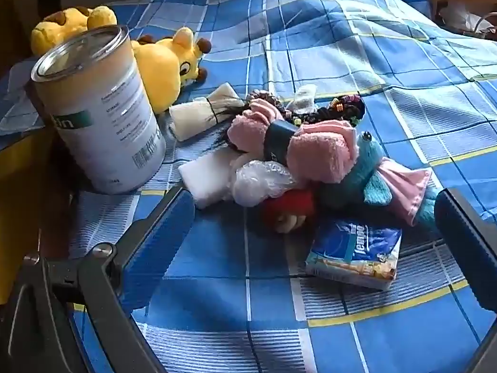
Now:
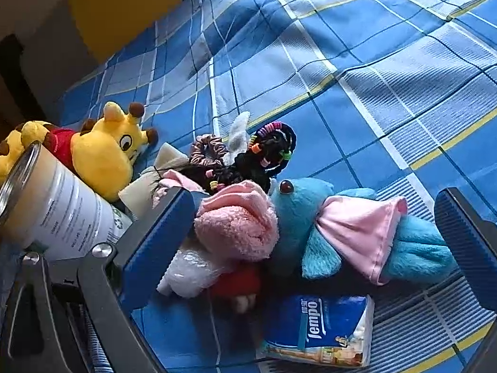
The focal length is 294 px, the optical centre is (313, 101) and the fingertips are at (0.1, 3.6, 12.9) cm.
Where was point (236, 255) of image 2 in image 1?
[319, 172]
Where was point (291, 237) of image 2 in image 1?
[359, 173]
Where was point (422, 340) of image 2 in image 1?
[428, 277]
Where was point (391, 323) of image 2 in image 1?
[407, 260]
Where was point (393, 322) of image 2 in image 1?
[408, 260]
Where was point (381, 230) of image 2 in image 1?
[421, 184]
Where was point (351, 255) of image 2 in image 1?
[399, 195]
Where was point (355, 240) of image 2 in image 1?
[403, 186]
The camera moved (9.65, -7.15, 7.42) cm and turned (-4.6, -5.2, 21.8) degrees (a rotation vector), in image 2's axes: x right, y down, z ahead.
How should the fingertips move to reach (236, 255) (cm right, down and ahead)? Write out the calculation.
Same point in image 1: (319, 172)
Lens distortion: too large to triangulate
Depth ~ 16.9 cm
Right of the camera ~ -5.0 cm
Down from the camera ~ 10.1 cm
Offset = (right, down, depth) - fingertips = (-5.0, 10.1, 16.9) - (0.1, 3.6, 12.9) = (-5.1, 6.5, 4.0) cm
Between the fingers? no
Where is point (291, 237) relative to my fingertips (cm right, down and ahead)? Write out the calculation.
Same point in image 1: (359, 173)
Lens distortion: too large to triangulate
Depth ~ 18.3 cm
Right of the camera ~ -1.5 cm
Down from the camera ~ 9.2 cm
Offset = (right, down, depth) - fingertips = (-1.5, 9.2, 18.3) - (0.1, 3.6, 12.9) = (-1.6, 5.6, 5.4) cm
Between the fingers? no
